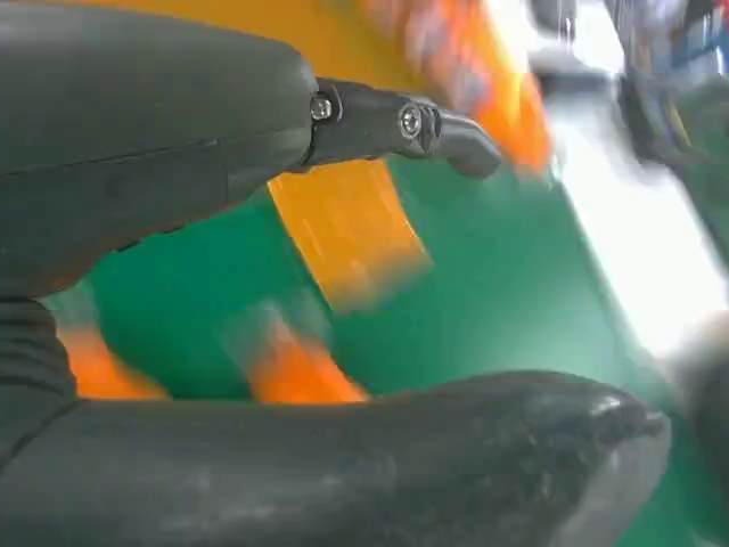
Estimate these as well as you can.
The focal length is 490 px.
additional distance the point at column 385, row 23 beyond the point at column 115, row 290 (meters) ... 0.239
